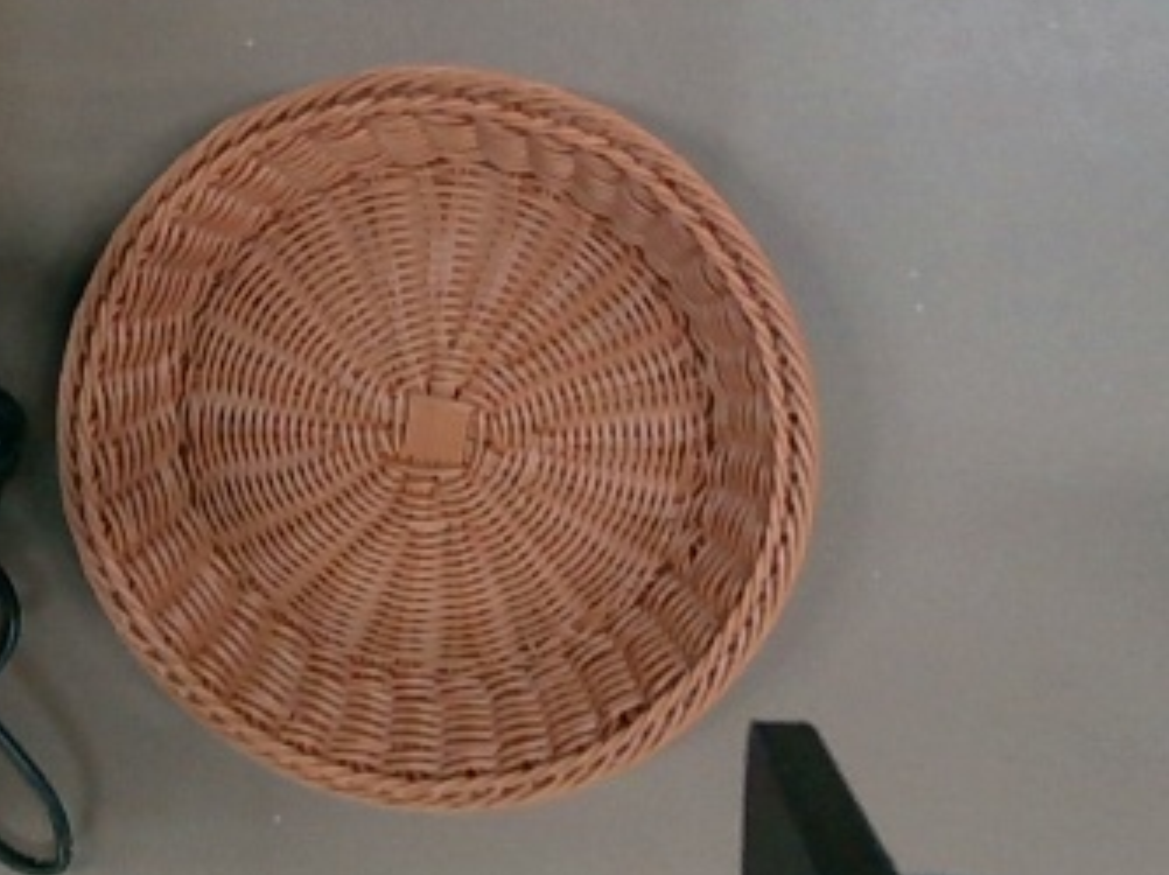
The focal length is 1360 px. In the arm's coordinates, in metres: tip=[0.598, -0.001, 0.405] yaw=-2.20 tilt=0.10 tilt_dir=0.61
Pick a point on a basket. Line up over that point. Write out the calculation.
Basket: at (442, 425)
Where the gripper would land: (513, 305)
Gap right in the image ≈ -0.029 m
Gap up in the image ≈ -0.049 m
Image right, in the arm's axes = (cos(yaw), sin(yaw)) = (cos(-2.20), sin(-2.20)) = (-0.589, -0.808)
Image up, in the arm's axes = (-sin(yaw), cos(yaw)) = (0.808, -0.589)
Move = gap right · image right + gap up · image up = -0.029 · (-0.589, -0.808) + (-0.049) · (0.808, -0.589) = (-0.023, 0.052) m
Goal = tip + move = (0.598, -0.001) + (-0.023, 0.052) = (0.575, 0.051) m
Length of the move = √((-0.023)² + 0.052²) = 0.057 m
Already lined up (within 0.02 m)? 0.057 ≥ 0.02, so no
